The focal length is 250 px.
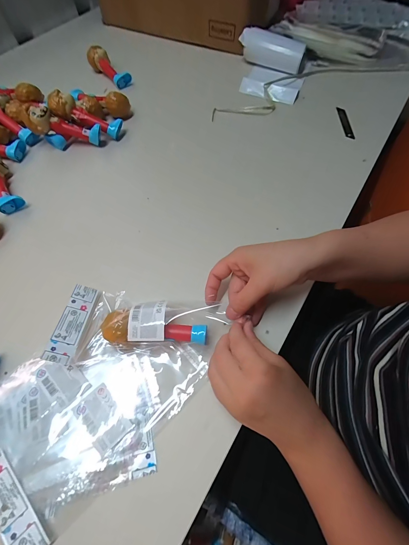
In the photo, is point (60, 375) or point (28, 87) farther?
point (28, 87)

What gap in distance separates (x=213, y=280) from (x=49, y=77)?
81.8 centimetres

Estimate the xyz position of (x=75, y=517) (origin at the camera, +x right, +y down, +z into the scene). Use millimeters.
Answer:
(-124, 236, 242)

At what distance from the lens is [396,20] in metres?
0.763

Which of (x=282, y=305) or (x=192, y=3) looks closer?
(x=282, y=305)

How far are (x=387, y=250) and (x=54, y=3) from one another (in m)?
0.986

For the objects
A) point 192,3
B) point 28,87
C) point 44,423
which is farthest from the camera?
point 192,3

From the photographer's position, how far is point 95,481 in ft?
0.826

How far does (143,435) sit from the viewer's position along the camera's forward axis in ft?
0.894

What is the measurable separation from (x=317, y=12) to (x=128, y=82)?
0.672 metres

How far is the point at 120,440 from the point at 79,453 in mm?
41

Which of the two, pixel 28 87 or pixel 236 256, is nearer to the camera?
pixel 236 256

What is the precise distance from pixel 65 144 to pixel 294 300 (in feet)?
1.595

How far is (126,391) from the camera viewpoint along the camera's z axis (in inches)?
11.44

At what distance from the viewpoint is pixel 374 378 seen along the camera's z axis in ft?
0.973

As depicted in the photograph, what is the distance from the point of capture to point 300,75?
23.64 inches

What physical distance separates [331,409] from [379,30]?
100.9 cm

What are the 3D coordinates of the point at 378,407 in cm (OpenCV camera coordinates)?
(19.8, 15.4, 28.5)

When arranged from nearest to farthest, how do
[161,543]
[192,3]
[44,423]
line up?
1. [161,543]
2. [44,423]
3. [192,3]

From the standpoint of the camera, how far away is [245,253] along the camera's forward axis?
0.293 metres

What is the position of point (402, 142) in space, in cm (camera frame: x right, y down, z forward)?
(56.9, -37.4, 72.0)

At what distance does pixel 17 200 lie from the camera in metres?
0.402

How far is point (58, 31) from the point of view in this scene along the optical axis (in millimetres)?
647
